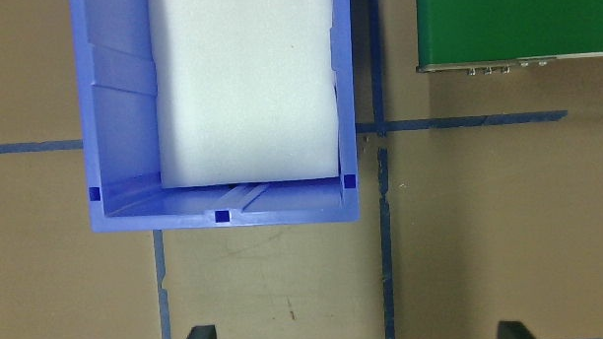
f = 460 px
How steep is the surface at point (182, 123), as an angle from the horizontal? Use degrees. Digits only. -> 2
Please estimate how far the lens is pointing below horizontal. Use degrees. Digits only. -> 82
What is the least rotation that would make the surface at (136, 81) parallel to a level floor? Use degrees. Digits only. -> 87
